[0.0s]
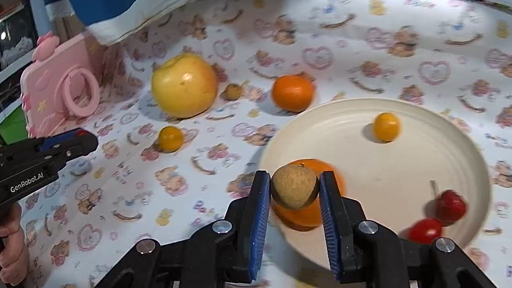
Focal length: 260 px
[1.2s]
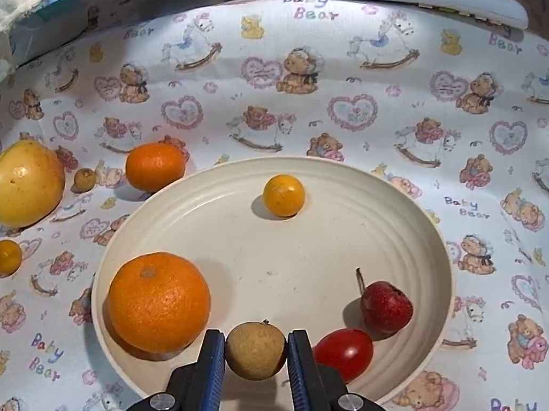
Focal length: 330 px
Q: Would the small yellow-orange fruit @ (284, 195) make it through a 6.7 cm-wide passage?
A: yes
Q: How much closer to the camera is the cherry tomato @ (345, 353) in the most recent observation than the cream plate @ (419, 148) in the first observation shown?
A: 10.1 cm
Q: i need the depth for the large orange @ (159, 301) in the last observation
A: about 13.3 cm
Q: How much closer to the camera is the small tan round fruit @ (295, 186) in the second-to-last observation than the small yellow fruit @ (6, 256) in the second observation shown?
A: 9.5 cm
